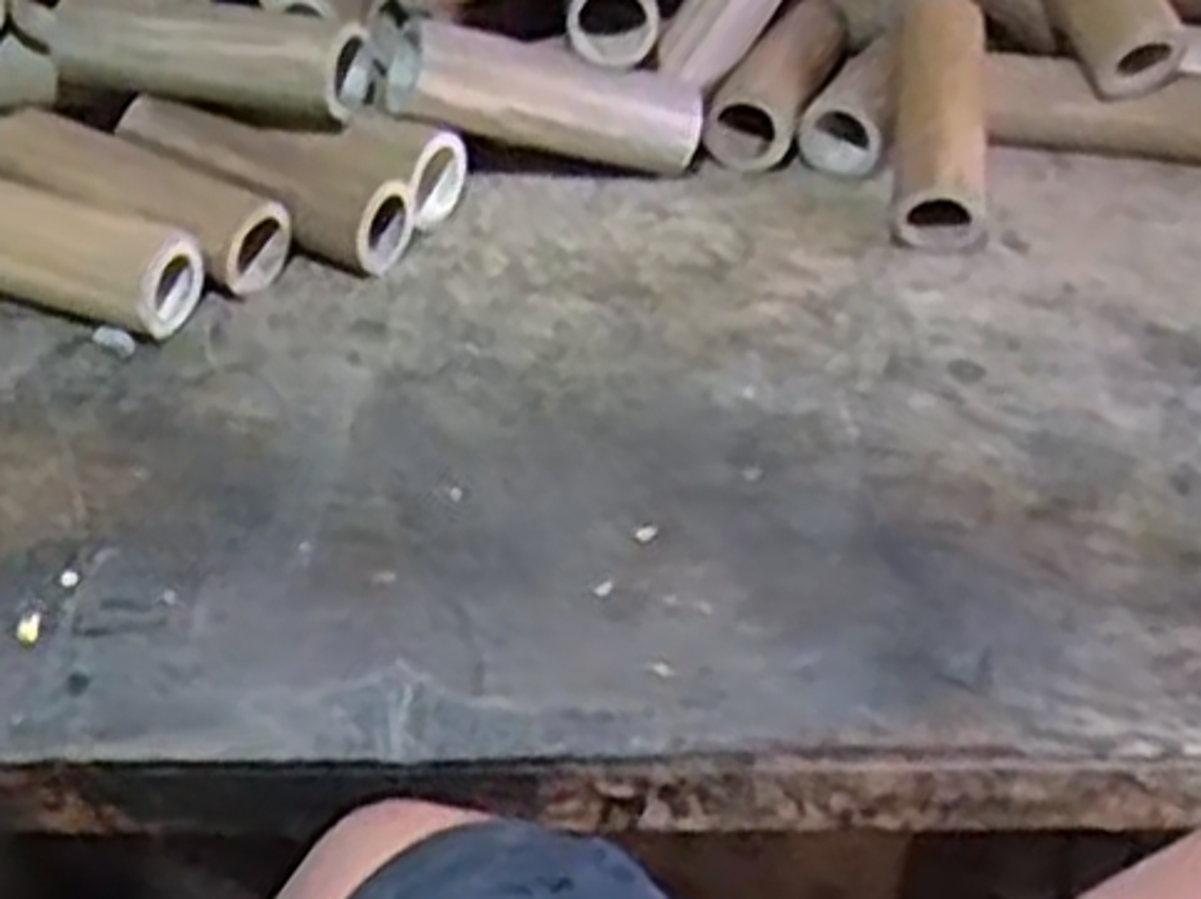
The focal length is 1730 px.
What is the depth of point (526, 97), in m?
0.976
